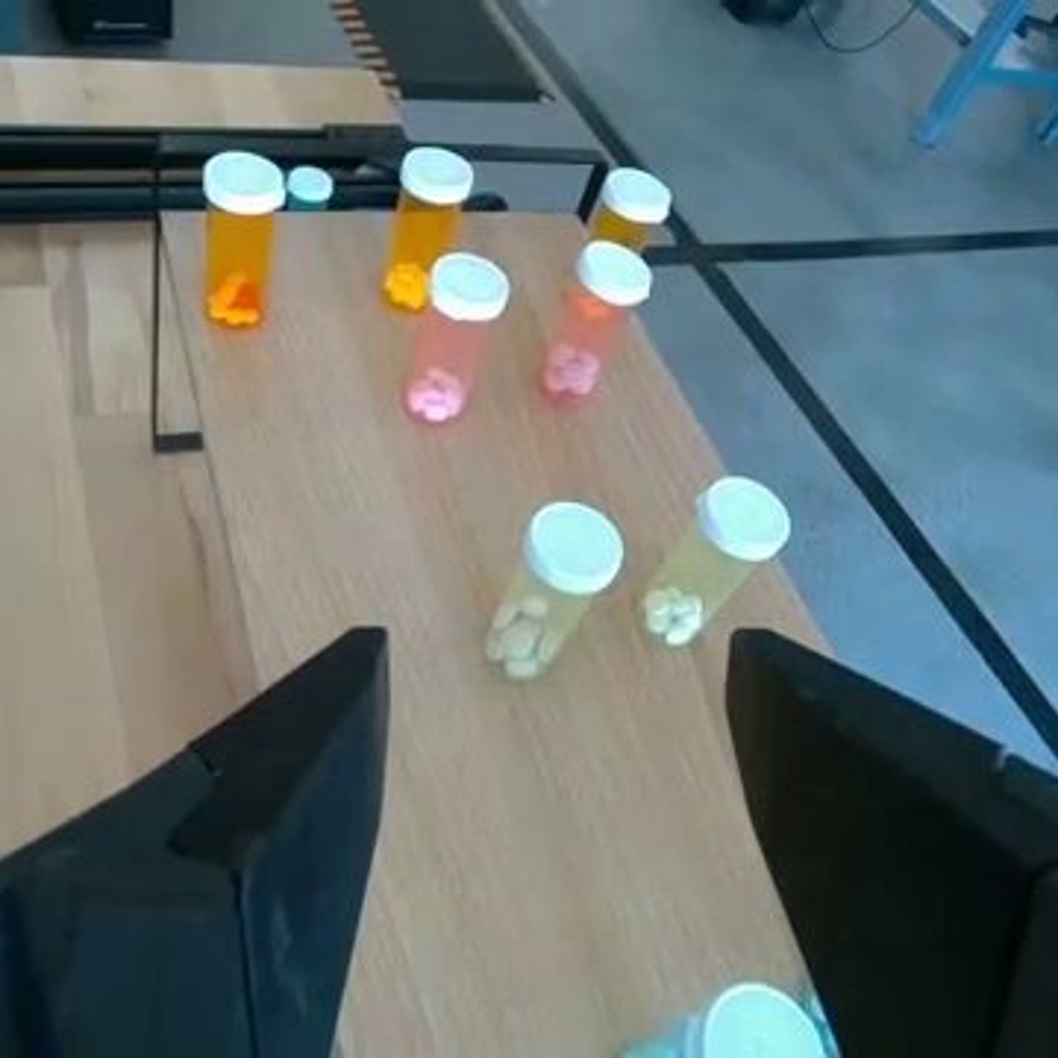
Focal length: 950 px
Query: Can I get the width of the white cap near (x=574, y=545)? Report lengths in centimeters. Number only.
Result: 2.6
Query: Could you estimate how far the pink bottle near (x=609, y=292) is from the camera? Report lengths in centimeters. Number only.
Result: 34.1
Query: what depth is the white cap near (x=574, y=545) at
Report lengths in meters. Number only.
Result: 0.257
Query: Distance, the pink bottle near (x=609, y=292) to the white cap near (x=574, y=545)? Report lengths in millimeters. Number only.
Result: 124
